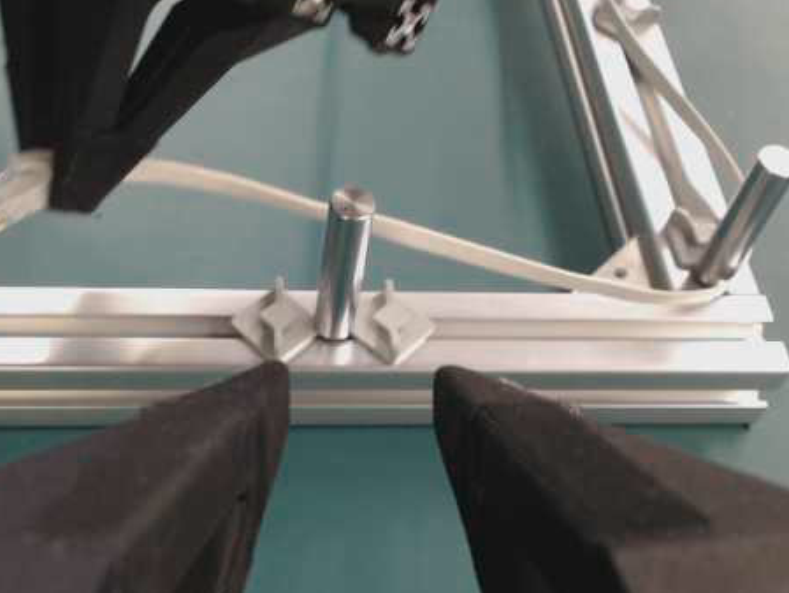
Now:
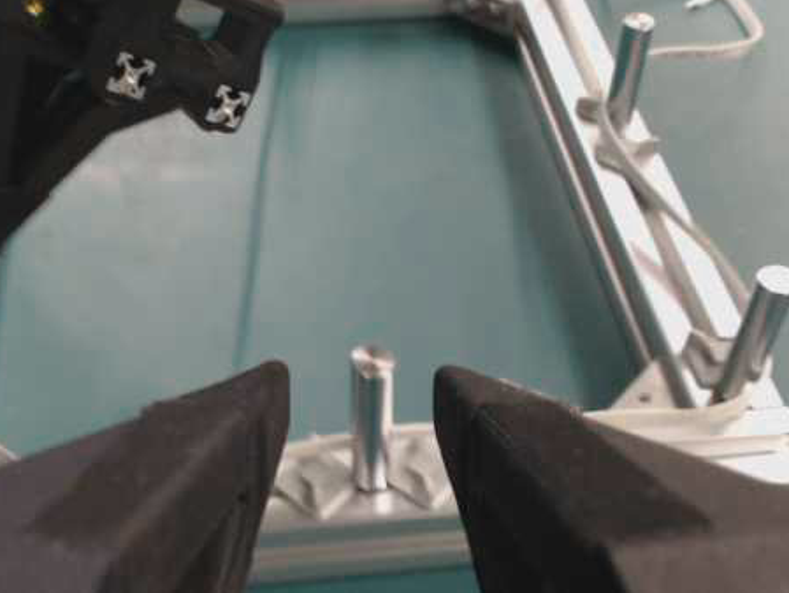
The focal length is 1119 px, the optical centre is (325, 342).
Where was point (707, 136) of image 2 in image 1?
[706, 12]
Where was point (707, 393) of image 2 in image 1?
[684, 273]
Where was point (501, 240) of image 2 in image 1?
[485, 98]
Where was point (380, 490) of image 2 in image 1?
[342, 339]
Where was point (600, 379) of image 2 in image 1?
[574, 250]
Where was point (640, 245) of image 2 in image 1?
[629, 116]
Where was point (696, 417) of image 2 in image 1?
[671, 299]
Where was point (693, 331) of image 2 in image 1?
[676, 210]
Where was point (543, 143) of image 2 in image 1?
[537, 1]
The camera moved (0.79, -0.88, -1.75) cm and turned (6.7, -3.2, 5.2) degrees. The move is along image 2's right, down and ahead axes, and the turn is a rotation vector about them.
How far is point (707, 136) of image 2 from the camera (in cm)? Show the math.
In image 1: (706, 12)
Lens distortion: small
With the camera's turn undone = (706, 12) rotated by (-6.7, 3.2, -5.2) degrees = (739, 110)
Shift in x = 739 − 707 = 32 px
Pixels from centre = 739 − 325 = 414 px
Depth = (focal length × move right − pixels from centre × move ahead) ÷ shift = (1119 × 0.79 − 414 × (-1.75)) ÷ 32 = (884.01 − (-724.5)) ÷ 32 = 1608.51 ÷ 32 = 50.3 cm
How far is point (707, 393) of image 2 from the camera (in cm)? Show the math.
In image 1: (684, 273)
Lens distortion: small
With the camera's turn undone = (684, 273) rotated by (-6.7, 3.2, -5.2) degrees = (751, 368)
Shift in x = 751 − 707 = 44 px
Pixels from centre = 751 − 325 = 426 px
Depth = (focal length × move right − pixels from centre × move ahead) ÷ shift = (1119 × 0.79 − 426 × (-1.75)) ÷ 44 = (884.01 − (-745.5)) ÷ 44 = 1629.51 ÷ 44 = 37.0 cm
